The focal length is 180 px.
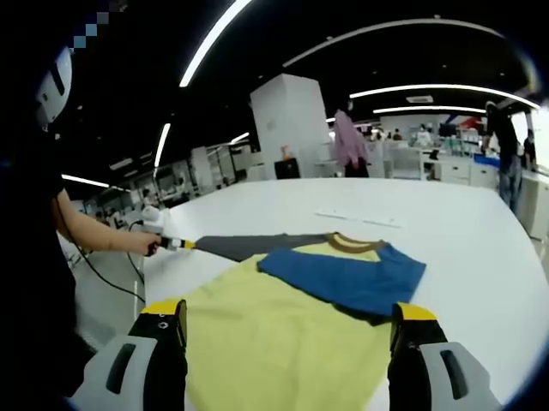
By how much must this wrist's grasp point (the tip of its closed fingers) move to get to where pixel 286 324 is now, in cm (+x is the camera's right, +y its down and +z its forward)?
(-1.0, 9.2, 9.8)

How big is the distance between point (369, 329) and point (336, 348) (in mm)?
49

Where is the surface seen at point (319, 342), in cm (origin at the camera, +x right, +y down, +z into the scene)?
(4.3, 15.2, 18.7)

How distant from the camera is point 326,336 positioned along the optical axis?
194 millimetres

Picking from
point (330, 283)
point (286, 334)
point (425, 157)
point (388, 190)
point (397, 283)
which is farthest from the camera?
point (425, 157)

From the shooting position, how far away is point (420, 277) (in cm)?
22.8

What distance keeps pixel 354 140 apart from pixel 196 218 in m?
1.688

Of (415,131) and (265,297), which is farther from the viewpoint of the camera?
(415,131)

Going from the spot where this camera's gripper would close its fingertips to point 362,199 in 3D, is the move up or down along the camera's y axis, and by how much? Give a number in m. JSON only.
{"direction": "up", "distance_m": 0.140}

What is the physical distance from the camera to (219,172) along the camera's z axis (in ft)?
17.495

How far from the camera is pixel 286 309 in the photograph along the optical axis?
0.255m

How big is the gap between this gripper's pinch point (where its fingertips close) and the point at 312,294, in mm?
160

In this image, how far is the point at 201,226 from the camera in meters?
0.765

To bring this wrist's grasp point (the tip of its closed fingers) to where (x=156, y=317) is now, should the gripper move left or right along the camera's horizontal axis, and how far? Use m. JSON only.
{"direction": "left", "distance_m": 0.081}

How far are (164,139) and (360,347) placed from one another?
5.292 metres

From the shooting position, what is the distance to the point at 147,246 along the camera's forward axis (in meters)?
0.381

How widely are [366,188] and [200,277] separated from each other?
0.776 metres

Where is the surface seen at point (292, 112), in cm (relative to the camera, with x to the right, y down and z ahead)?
(13.2, -183.2, 269.6)

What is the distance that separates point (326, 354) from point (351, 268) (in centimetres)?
17.2

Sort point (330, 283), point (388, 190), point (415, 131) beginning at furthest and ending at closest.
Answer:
point (415, 131) → point (388, 190) → point (330, 283)

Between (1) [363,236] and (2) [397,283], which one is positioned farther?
(1) [363,236]

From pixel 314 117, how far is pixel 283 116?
2.106 feet

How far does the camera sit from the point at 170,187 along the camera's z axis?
4.774 metres

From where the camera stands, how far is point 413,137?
448.4 centimetres

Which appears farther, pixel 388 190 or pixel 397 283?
pixel 388 190

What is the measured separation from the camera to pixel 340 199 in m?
0.715

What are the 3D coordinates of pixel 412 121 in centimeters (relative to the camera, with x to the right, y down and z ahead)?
(431.3, -338.4, 437.9)
